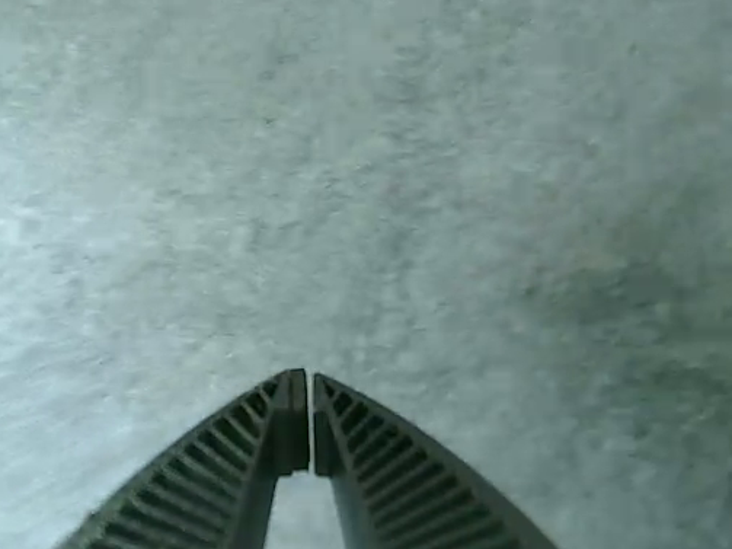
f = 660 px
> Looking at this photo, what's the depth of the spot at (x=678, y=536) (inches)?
Around 10.6 inches.
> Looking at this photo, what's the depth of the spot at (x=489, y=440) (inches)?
Around 11.4 inches.
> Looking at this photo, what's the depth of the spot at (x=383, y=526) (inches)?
Around 3.6 inches.
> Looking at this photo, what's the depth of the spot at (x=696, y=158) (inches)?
Around 12.1 inches.
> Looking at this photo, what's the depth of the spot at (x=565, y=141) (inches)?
Around 12.6 inches.
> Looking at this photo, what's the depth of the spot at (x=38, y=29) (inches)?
Around 15.4 inches.
